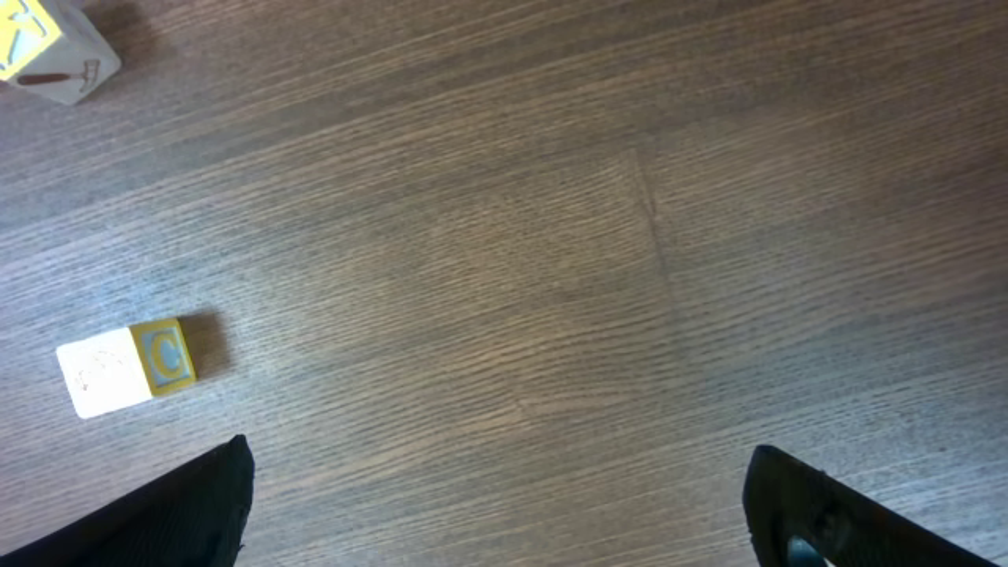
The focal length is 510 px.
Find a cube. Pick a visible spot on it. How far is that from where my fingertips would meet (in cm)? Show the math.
Where the fingertips would meet: pixel (498, 469), depth: about 9.5 cm
Cube: pixel (128, 364), depth: about 19.4 cm
Forward = object depth - fingertip depth = 19.4 - 9.5 = 9.9 cm
Right of the fingertips: about -14.2 cm
Down from the fingertips: about -0.3 cm
Straight-line distance = sqrt(forward^2 + right^2 + down^2) = sqrt(9.9^2 + (-14.2)^2 + (-0.3)^2) = 17.3 cm
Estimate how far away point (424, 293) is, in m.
0.22
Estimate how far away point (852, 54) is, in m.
0.22
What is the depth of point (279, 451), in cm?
22.5
